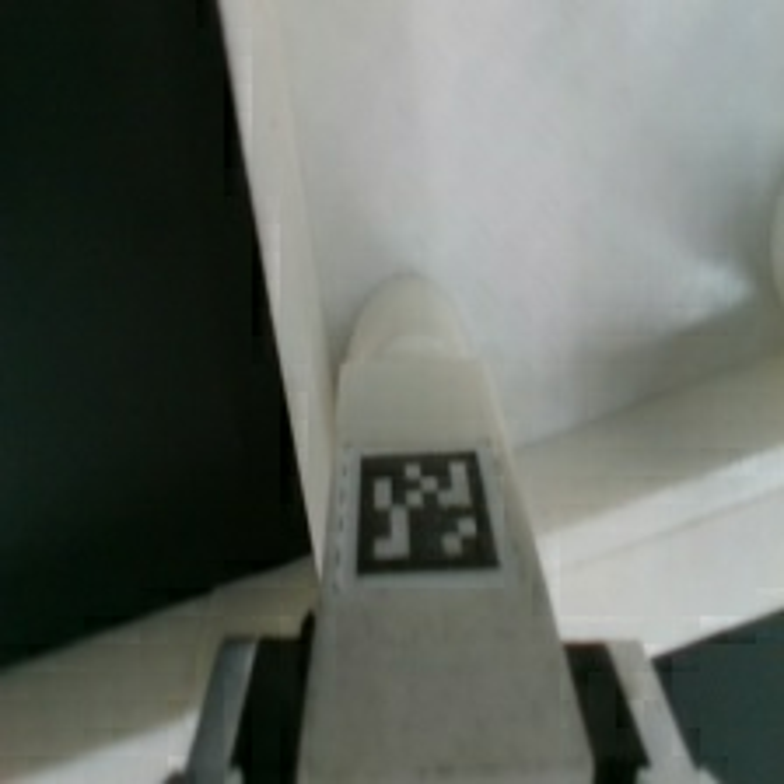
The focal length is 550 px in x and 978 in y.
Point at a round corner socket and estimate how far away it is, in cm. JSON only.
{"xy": [411, 316], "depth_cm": 11.0}
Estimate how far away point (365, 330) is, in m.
0.130
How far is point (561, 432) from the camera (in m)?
0.156
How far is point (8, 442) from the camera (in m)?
0.147
